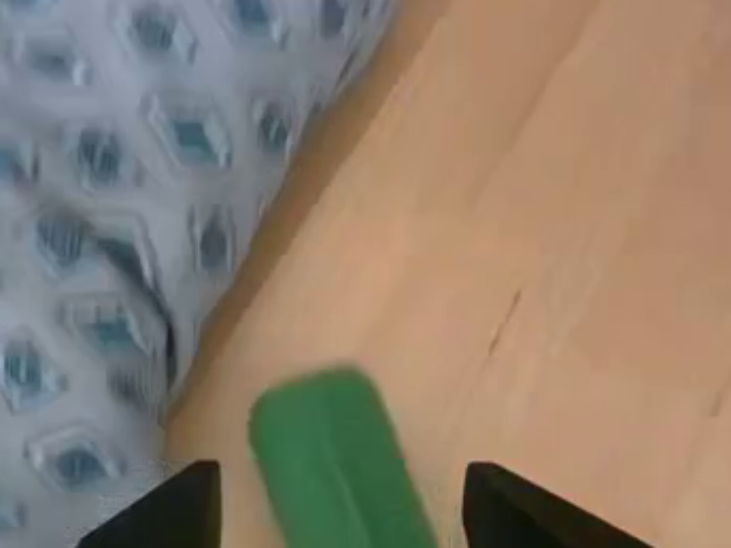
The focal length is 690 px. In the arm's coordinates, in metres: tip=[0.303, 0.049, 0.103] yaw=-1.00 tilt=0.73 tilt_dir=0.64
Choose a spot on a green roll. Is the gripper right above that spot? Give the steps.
Green roll: at (355, 546)
Spot straight below the gripper: (333, 543)
Error right in the picture ≈ 0.005 m
Error up in the picture ≈ -0.001 m
Picture right, in the arm's axes = (cos(yaw), sin(yaw)) = (cos(-1.00), sin(-1.00)) = (0.540, -0.841)
Picture up, in the arm's axes = (-sin(yaw), cos(yaw)) = (0.841, 0.540)
Move = error right × picture right + error up × picture up = 0.005 × (0.540, -0.841) + (-0.001) × (0.841, 0.540) = (0.002, -0.005) m
Goal = tip + move = (0.303, 0.049) + (0.002, -0.005) = (0.305, 0.044) m
Distance to move = √(0.002² + (-0.005)²) = 0.005 m
Lined up (within 0.02 m)? 0.005 < 0.02, so yes
